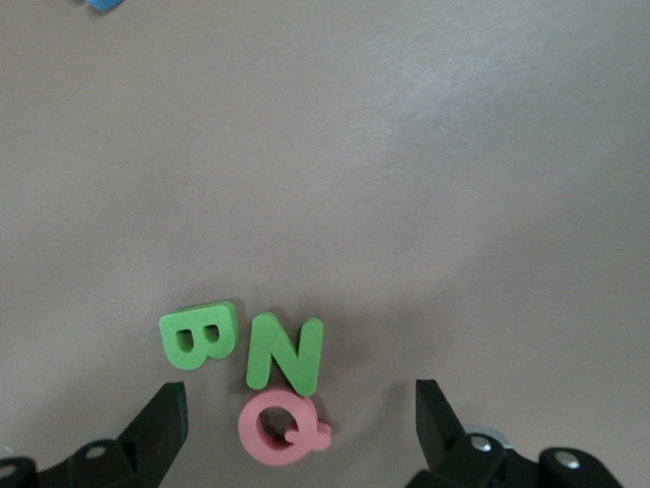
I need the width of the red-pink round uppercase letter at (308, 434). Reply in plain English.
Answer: I'd say 0.03 m.
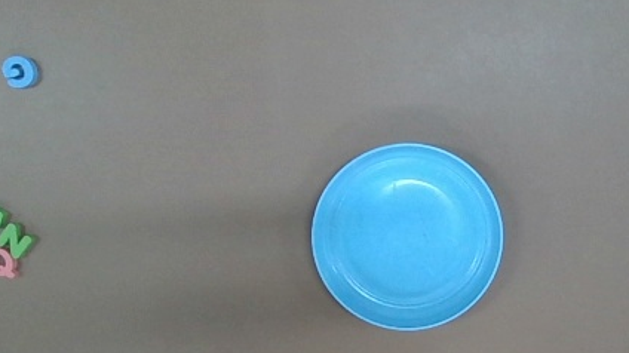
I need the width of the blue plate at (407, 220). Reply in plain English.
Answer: I'd say 0.20 m.
